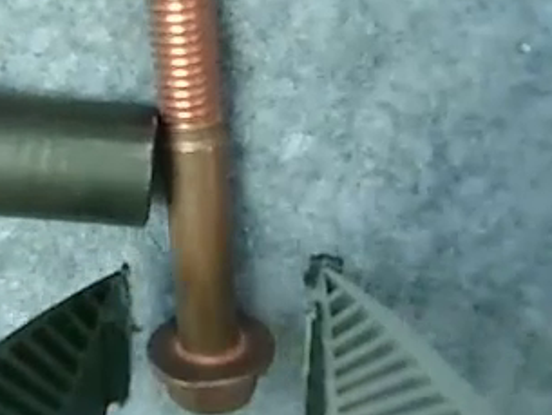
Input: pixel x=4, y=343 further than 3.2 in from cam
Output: Yes.
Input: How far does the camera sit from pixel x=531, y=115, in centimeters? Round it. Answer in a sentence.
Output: In camera coordinates, pixel x=531, y=115 has a depth of 13 cm.
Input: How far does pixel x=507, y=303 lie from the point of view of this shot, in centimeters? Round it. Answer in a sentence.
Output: The distance from the camera to pixel x=507, y=303 is 15 cm.
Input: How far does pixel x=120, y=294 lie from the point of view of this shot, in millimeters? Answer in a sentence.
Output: Measured from the camera, pixel x=120, y=294 is 125 mm away.
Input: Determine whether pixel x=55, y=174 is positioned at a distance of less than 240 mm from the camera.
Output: Yes.
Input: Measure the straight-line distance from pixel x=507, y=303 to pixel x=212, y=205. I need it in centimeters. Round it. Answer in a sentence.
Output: The estimated distance from pixel x=212, y=205 to pixel x=507, y=303 is 6 cm.
